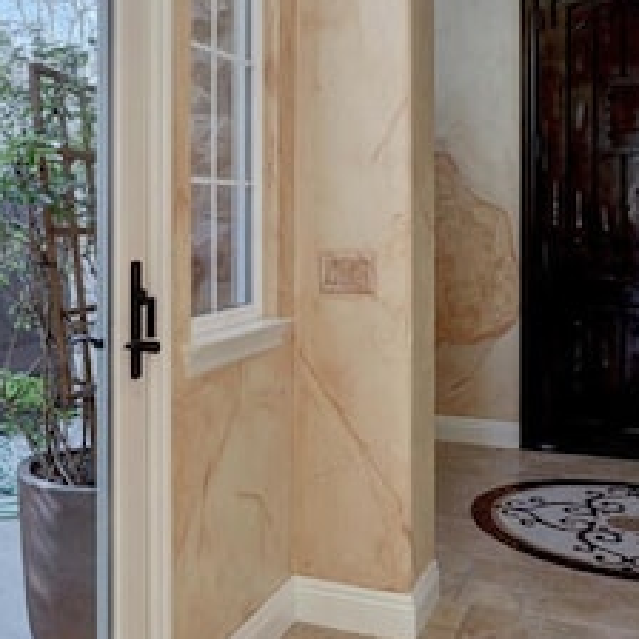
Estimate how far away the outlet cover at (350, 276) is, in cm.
289.5
